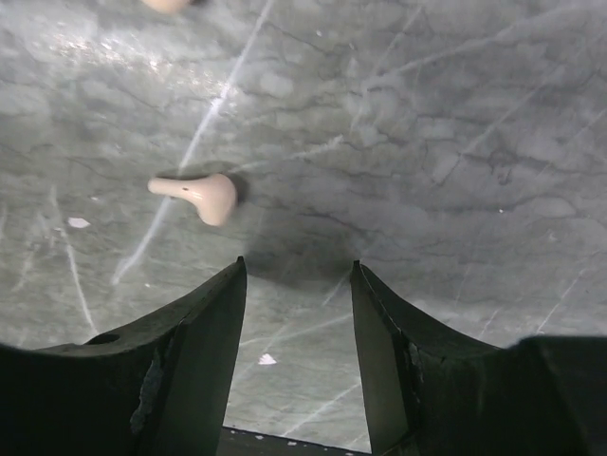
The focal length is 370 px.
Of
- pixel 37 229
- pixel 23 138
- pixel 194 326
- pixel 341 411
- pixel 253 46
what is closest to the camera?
pixel 194 326

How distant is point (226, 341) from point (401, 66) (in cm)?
9.8

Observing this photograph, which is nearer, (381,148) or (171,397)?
(171,397)

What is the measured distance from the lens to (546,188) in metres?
0.126

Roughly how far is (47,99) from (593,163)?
0.179 m

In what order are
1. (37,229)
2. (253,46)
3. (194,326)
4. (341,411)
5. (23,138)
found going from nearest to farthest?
(194,326) → (253,46) → (23,138) → (37,229) → (341,411)

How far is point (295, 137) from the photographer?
0.401ft

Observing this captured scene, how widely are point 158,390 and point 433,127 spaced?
103 mm

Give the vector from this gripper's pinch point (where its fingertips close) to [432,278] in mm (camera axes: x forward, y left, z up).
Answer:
(2, -55, -3)

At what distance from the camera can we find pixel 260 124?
4.75 inches

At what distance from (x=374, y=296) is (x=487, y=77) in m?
0.072

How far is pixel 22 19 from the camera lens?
10.8cm

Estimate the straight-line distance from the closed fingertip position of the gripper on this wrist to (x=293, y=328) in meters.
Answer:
0.038

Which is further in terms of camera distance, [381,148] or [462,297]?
[462,297]

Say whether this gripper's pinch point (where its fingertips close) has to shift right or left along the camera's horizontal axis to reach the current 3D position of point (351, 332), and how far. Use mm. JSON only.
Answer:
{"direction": "right", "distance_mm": 24}

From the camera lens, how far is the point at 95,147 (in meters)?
0.129

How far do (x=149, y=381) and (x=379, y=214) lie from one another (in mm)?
95

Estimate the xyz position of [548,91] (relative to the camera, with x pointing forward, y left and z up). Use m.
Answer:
(0.109, -0.071, 0.040)

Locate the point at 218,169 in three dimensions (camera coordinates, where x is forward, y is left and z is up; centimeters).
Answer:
(13.0, 3.2, 2.0)

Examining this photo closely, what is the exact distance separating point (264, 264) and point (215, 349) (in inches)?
2.07

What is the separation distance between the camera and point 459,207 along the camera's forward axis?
133 mm

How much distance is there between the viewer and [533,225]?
0.135 m

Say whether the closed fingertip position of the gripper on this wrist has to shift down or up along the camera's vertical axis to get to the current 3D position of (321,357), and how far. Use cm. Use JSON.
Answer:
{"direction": "down", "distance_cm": 4.7}

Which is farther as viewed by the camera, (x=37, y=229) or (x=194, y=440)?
(x=37, y=229)

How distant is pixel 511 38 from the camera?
4.02 inches

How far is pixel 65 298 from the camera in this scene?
172mm

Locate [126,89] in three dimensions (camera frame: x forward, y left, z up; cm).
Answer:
(11.7, 5.8, 4.3)
